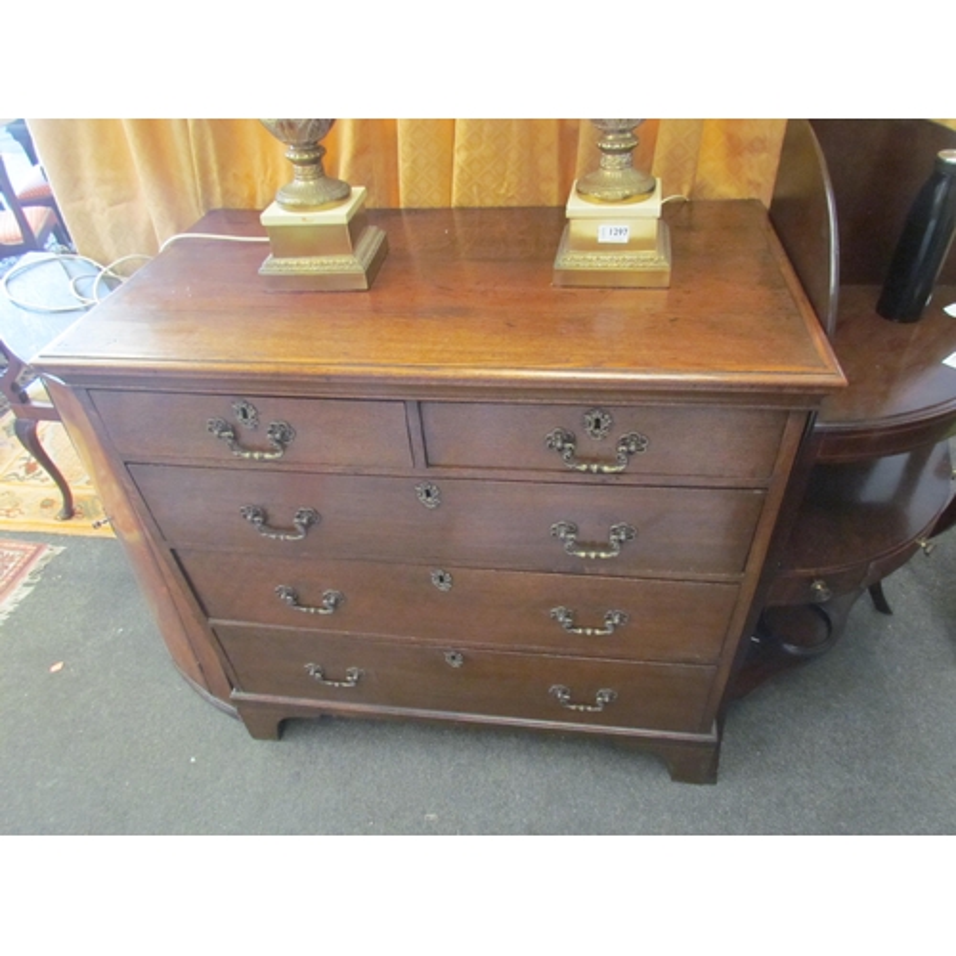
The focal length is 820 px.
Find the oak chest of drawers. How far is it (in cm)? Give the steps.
Location: (457, 473)
Edges: (85, 456), (784, 484)
Size in pixels = √((784 - 85)² + (484 - 456)²) = 700 px
True size ≈ 97.0 cm
Depth = focal length × true size / size in pixels = 820 × 97.0 / 700 = 113.6 cm
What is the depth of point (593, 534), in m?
1.136
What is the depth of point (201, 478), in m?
1.176
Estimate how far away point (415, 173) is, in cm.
138.1
